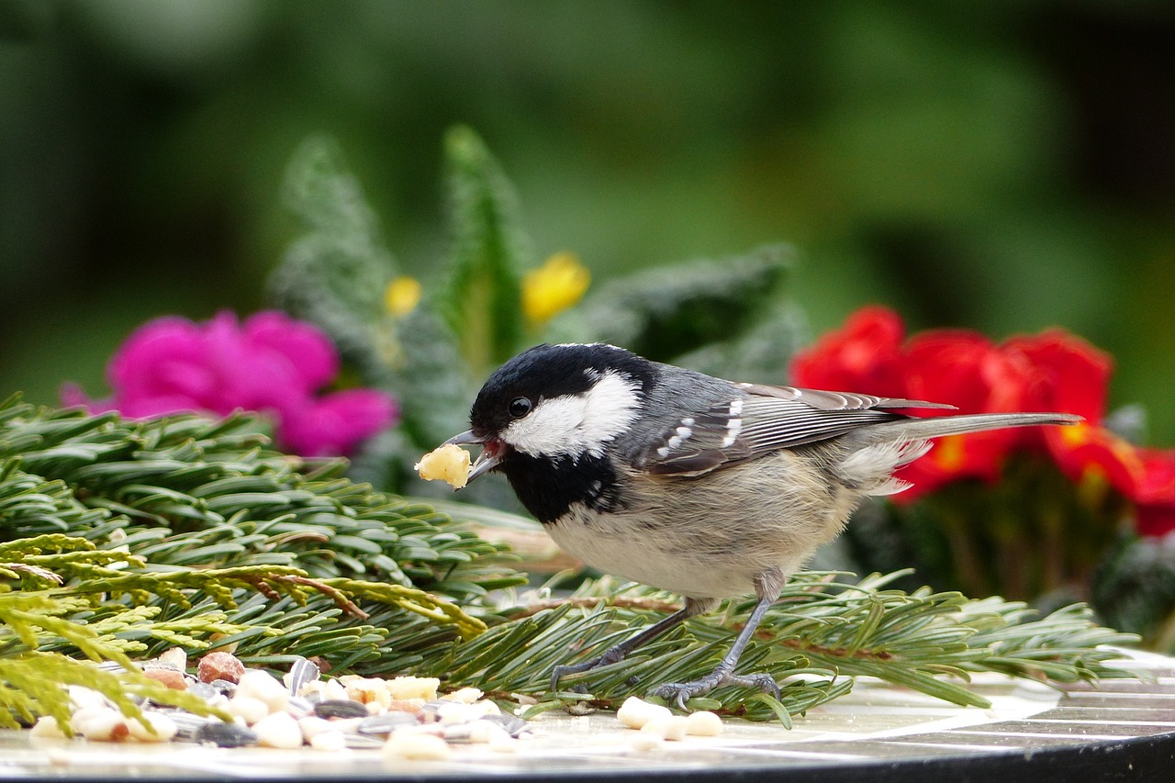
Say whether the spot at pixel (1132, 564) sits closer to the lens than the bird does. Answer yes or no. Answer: No.
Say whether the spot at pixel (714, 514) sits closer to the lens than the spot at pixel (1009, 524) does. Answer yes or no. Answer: Yes.
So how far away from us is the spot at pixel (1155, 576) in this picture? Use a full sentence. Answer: Seen from the camera, the spot at pixel (1155, 576) lies at a depth of 0.370 meters.
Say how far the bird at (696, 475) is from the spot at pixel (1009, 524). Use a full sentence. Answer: The direct distance between the bird at (696, 475) and the spot at pixel (1009, 524) works out to 0.107 meters.
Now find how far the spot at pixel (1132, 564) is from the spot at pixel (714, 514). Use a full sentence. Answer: The distance from the spot at pixel (714, 514) to the spot at pixel (1132, 564) is 0.120 meters.
